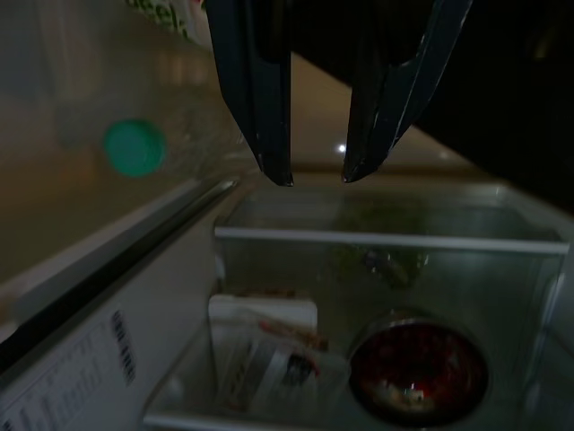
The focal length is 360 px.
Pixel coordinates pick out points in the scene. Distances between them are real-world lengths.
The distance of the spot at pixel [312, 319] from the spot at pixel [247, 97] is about 0.422 m.
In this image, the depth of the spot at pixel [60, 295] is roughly 0.236 m.
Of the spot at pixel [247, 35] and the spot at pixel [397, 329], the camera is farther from the spot at pixel [397, 329].
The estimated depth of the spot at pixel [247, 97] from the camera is 0.074 m.
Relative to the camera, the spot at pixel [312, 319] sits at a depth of 0.467 m.
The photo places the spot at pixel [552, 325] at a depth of 0.459 m.
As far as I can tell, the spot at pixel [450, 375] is 0.473 m from the camera.
